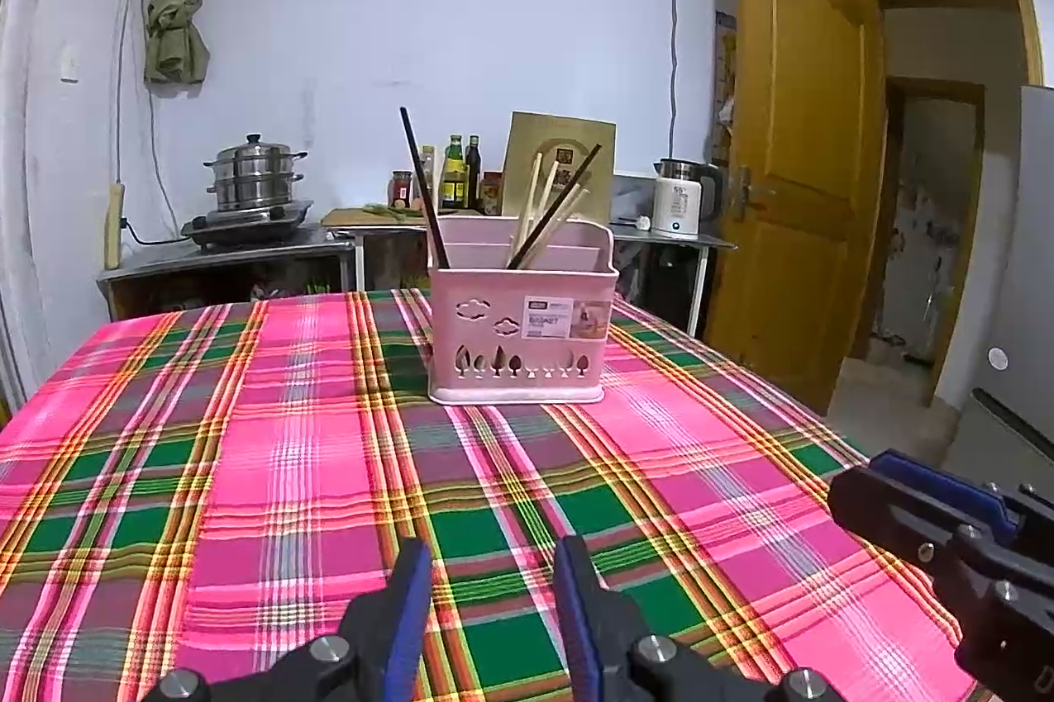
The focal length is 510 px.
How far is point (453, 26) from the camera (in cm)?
131.4
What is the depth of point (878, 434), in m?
1.858
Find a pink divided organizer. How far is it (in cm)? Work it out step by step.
Position in the image: (512, 335)
Edges: (431, 310), (611, 310)
Size in the image = 611 - 431 = 180 px
Actual size ~ 13.9 cm
Distance from the camera = focal length * actual size / size in the image = 510 * 13.9 / 180 = 39.4 cm
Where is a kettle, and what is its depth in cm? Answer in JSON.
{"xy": [683, 201], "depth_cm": 128.4}
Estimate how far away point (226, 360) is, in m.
0.469
